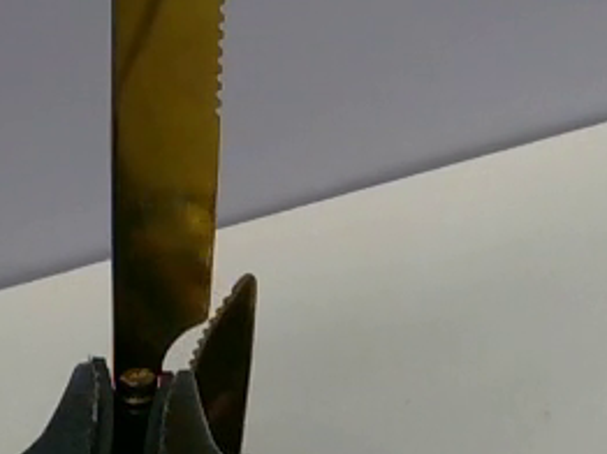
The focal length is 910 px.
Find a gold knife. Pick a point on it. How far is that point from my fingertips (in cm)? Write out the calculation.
Where the fingertips would meet: at (141, 389), depth ≈ 14.9 cm
Gold knife: at (170, 19), depth ≈ 11.1 cm
Forward = object depth - fingertip depth = 11.1 - 14.9 = -3.8 cm
Right of the fingertips ≈ 0.5 cm
Down from the fingertips ≈ -5.0 cm
Total distance = √(forward² + right² + down²) = √((-3.8)² + 0.5² + (-5.0)²) = 6.3 cm
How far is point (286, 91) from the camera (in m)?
0.362
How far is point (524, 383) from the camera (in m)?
0.362
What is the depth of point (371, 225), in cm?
40.9
